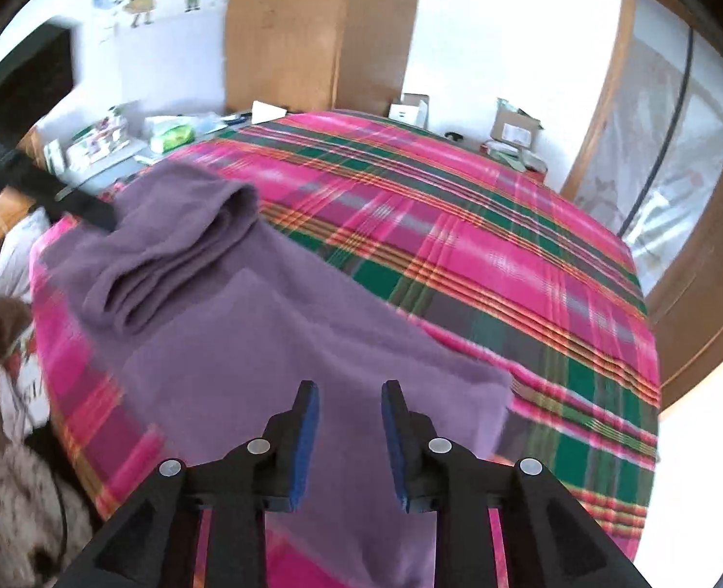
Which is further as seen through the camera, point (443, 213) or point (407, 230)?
point (443, 213)

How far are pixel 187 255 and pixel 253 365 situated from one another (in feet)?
0.36

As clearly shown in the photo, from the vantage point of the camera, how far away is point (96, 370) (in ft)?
0.49

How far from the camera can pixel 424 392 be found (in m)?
0.15

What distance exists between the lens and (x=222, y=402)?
5.44 inches

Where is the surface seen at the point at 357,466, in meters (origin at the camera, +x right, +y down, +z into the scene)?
(-0.001, 0.080, 0.124)

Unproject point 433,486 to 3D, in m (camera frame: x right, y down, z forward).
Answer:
(0.019, 0.049, 0.065)

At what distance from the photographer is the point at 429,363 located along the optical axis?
6.84 inches

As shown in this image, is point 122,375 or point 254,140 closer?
point 122,375

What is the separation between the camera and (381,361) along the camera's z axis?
6.62 inches

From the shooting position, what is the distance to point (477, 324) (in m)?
0.23

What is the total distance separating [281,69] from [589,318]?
1.44 metres

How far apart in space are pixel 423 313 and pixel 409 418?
0.466ft

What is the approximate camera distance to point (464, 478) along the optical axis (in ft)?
0.20

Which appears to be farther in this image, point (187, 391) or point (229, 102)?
point (229, 102)

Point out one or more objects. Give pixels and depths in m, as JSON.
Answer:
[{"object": "plaid bed", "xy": [500, 250], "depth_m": 0.306}, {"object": "purple garment", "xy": [277, 347], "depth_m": 0.162}]

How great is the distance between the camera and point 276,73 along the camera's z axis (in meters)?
1.07

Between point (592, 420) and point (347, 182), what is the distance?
368mm
